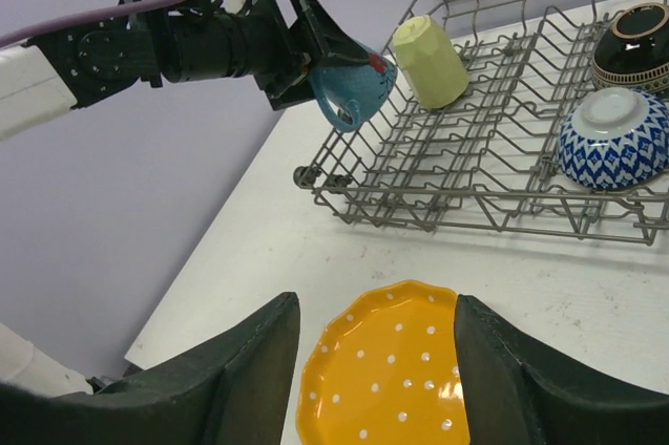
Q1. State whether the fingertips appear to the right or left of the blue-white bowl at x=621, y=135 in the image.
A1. Left.

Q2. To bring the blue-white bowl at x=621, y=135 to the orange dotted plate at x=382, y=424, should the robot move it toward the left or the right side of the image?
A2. Left.

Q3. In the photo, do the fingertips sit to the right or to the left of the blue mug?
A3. Right.

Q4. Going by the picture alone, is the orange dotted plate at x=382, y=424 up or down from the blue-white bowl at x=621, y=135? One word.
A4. Down.

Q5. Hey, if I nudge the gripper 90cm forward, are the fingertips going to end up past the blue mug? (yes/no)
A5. Yes.

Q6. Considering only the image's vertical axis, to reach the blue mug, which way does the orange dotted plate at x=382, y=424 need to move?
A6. Up.

